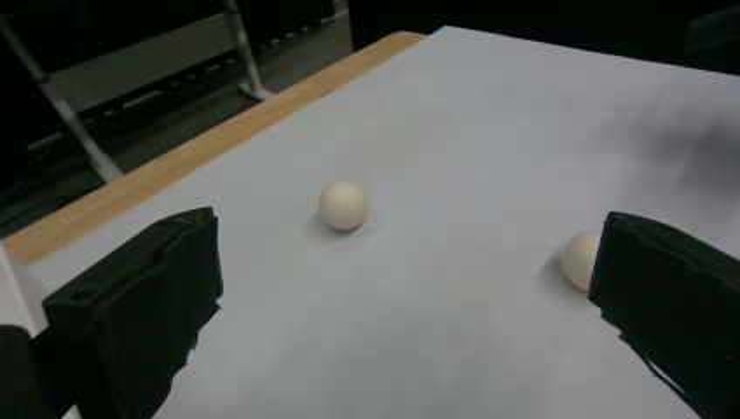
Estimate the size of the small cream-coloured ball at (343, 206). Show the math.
Actual size ≈ 3.8 cm
Endpoints: (343, 180), (343, 229)
Size in pixels = 229 − 180 = 49 px
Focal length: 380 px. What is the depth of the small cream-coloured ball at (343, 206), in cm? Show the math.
Distance from the camera = focal length × actual size / size in pixels = 380 × 3.8 / 49 = 29.5 cm
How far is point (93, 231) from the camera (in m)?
0.34
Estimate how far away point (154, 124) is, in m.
1.82
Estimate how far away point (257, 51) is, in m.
2.35
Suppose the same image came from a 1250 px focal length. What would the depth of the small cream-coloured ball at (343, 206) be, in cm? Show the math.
Distance from the camera = focal length × actual size / size in pixels = 1250 × 3.8 / 49 = 96.9 cm
